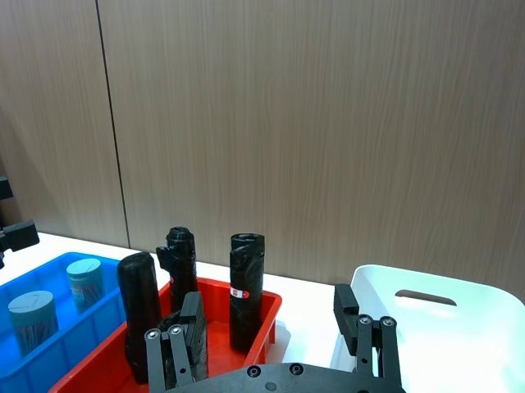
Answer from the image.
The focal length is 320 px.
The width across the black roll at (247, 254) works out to 4.1 centimeters.
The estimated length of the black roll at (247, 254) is 16.4 centimeters.
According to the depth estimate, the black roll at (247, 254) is 41.5 centimeters from the camera.
